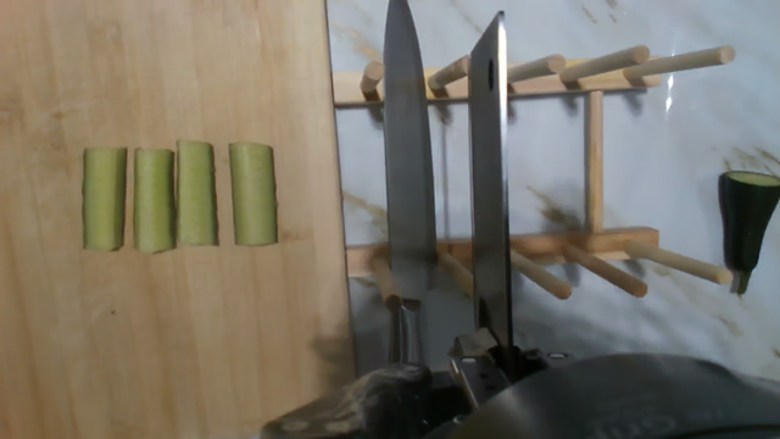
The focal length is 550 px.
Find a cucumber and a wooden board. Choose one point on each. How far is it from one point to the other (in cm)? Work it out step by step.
Cucumber: pixel (252, 181), depth: about 32.8 cm
Wooden board: pixel (177, 343), depth: about 35.1 cm
Offset in the image plane: about 11.4 cm
Depth offset = 35.1 - 32.8 = 2.3 cm
Total distance = sqrt(offset in the image plane^2 + depth offset^2) = sqrt(11.4^2 + 2.3^2) = 11.6 cm
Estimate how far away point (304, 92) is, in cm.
33.6
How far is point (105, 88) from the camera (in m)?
0.33
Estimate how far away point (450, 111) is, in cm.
36.7
